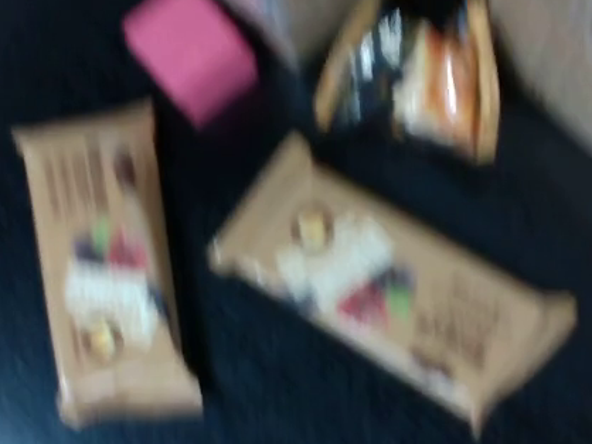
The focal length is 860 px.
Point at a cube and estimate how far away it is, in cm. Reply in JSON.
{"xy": [189, 44], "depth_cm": 36.0}
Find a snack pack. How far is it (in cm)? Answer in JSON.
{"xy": [419, 75], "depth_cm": 34.5}
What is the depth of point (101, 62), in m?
0.397
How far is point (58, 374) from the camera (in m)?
0.389
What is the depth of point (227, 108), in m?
0.385
